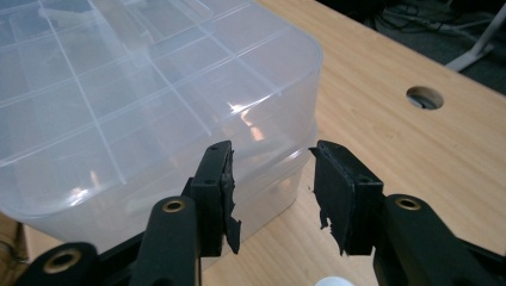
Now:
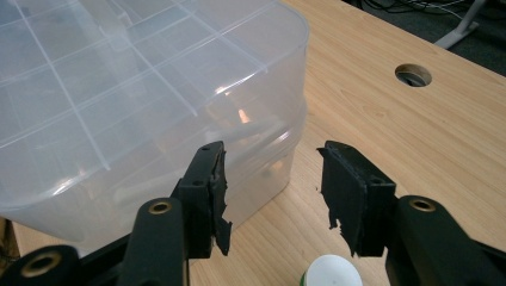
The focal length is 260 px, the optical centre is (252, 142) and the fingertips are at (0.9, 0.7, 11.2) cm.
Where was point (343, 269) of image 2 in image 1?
out of view
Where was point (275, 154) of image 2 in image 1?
[284, 172]
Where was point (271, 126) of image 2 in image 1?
[282, 145]
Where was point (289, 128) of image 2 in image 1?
[299, 147]
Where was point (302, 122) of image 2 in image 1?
[312, 141]
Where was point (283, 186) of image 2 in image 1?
[290, 203]
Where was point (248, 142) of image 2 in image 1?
[259, 159]
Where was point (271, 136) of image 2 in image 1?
[281, 154]
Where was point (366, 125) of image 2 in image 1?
[376, 146]
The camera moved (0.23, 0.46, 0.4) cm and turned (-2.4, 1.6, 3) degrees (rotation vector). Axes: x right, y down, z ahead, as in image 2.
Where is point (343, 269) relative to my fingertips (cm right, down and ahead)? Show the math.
Match in image 1: out of view, so can't triangulate
Depth by eye: about 18.7 cm
Right of the camera = (x - centre x) * depth / focal length = (343 - 252) * 18.7 / 260 = 6.5 cm
Down from the camera = (y - centre y) * depth / focal length = (269 - 142) * 18.7 / 260 = 9.1 cm
From the fingertips = (right, down, depth) - fingertips = (6.5, 9.1, 18.7) - (0.9, 0.7, 11.2) = (5.6, 8.4, 7.5) cm
Between the fingers? no
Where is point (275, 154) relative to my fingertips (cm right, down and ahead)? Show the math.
Match in image 1: (284, 172)
Lens distortion: small
Without the rotation = (284, 172) rotated by (2.4, -1.6, -3) degrees = (278, 159)
Disparity in y = 159 - 154 = 5 px, too small to triangulate
Depth by eye: about 19.5 cm
Right of the camera = (x - centre x) * depth / focal length = (275 - 252) * 19.5 / 260 = 1.7 cm
Down from the camera = (y - centre y) * depth / focal length = (154 - 142) * 19.5 / 260 = 0.9 cm
From the fingertips = (right, down, depth) - fingertips = (1.7, 0.9, 19.5) - (0.9, 0.7, 11.2) = (0.8, 0.2, 8.3) cm
Between the fingers? no
